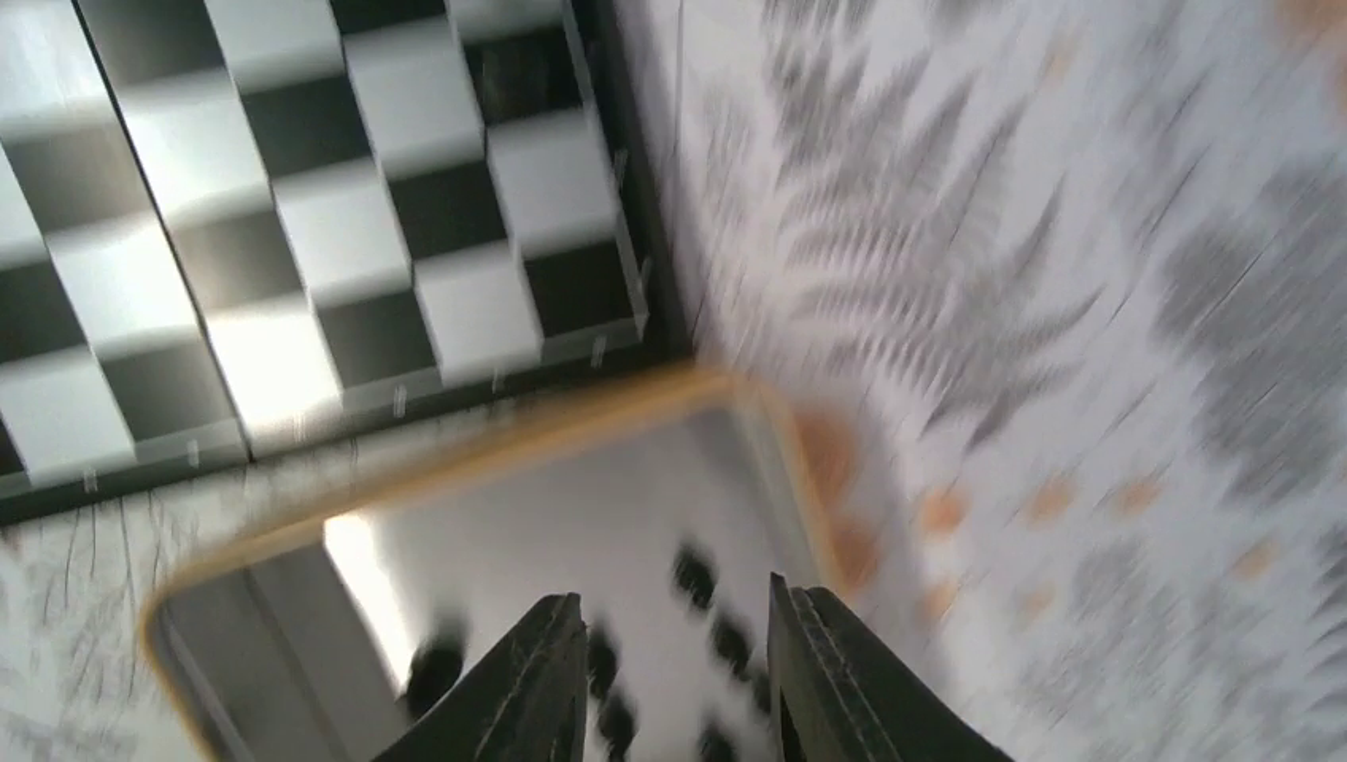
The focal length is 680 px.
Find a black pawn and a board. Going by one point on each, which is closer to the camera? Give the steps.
Black pawn: pixel (694, 575), depth ~ 24.5 cm
Board: pixel (324, 215), depth ~ 19.8 cm
Comparison: 19.8 < 24.5
Closer: board
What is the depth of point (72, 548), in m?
0.226
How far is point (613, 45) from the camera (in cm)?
19.7
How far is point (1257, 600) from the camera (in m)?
0.274
